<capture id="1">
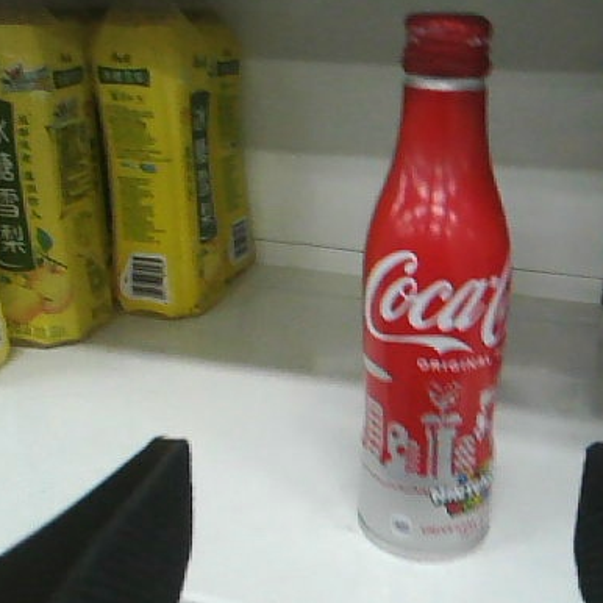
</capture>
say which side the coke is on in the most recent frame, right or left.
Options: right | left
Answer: right
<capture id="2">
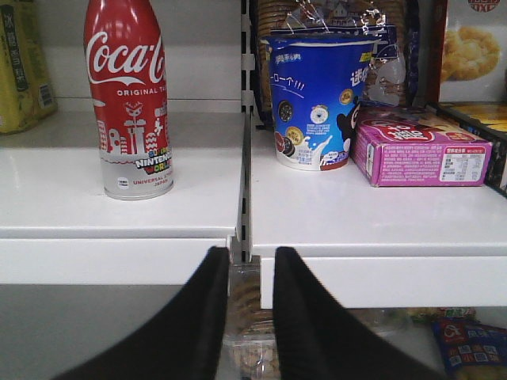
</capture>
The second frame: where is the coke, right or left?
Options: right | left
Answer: left
